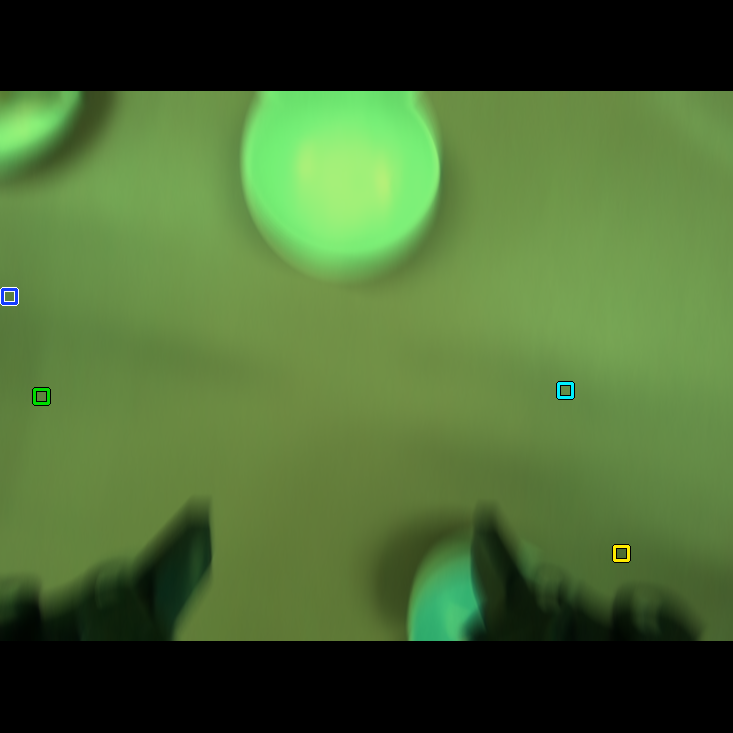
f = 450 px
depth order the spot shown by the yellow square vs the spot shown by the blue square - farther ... the spot shown by the yellow square
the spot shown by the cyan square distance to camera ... 0.399m
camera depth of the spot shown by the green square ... 0.387m
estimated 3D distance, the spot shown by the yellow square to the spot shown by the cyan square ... 0.178m
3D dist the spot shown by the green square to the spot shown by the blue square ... 0.088m
